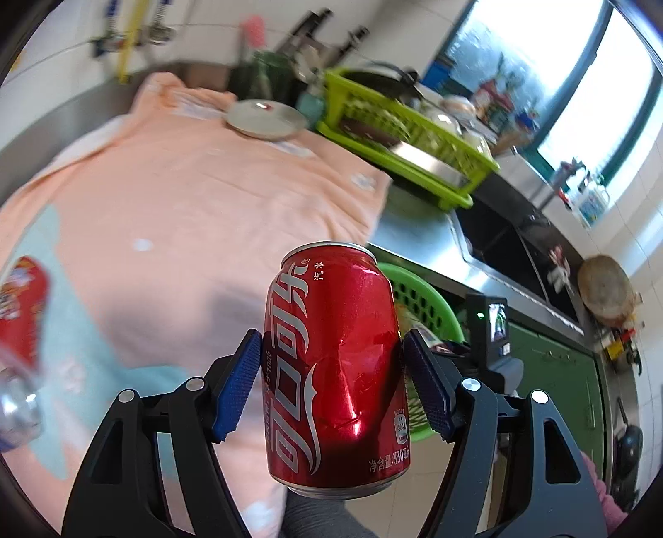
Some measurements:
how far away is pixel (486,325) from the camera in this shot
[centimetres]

About 23 centimetres

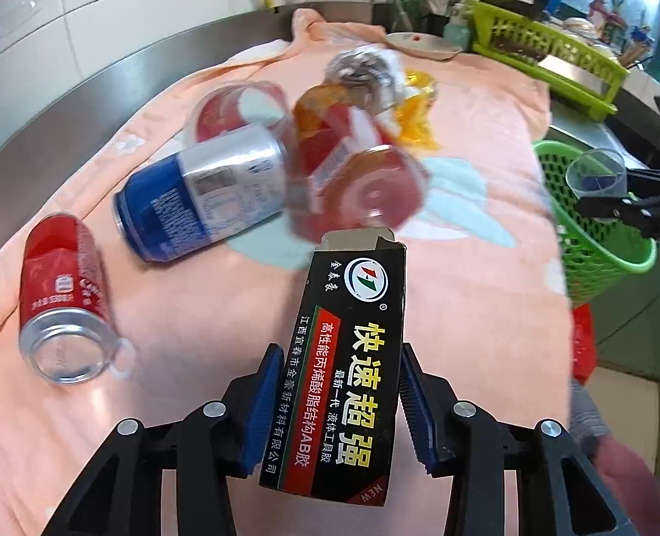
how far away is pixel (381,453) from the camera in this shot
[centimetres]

About 8 centimetres

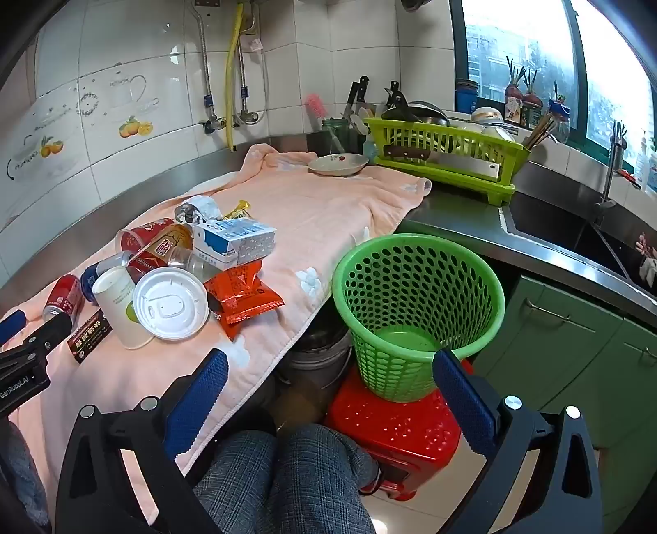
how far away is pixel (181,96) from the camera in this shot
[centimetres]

About 48 centimetres

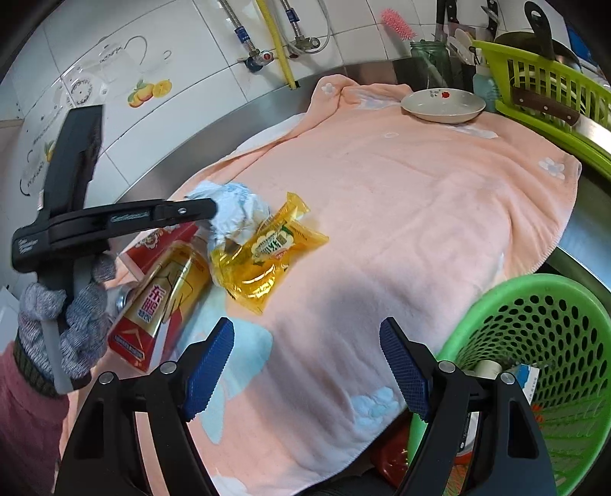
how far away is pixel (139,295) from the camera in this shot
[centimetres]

About 19 centimetres

